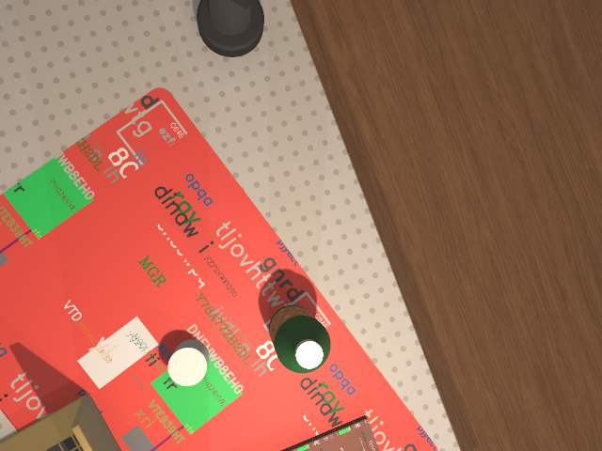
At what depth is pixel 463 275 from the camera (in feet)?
5.602

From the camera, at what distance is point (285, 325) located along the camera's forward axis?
2.112 feet

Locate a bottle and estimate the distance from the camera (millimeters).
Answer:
(299,339), 614 millimeters

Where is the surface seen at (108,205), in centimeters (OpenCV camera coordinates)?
(-26.8, -2.8, 75.1)

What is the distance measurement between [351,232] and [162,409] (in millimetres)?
365

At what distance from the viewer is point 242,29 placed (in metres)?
0.738

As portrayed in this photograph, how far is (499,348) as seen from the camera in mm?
1714

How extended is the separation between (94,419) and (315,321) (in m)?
0.295

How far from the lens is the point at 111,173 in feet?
2.471

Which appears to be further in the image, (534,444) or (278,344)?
(534,444)

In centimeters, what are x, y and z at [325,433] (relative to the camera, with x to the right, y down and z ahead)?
(3.6, 29.7, 77.0)

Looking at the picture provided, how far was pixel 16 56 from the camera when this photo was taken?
0.744 meters

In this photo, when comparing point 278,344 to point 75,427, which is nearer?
point 75,427

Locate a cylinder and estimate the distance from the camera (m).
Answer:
(188, 363), 0.699 m

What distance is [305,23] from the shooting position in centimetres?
167.4

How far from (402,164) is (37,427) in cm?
127.0

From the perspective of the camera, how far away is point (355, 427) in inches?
30.18

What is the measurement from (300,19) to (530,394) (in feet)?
4.552

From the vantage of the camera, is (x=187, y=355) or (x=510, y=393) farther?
(x=510, y=393)
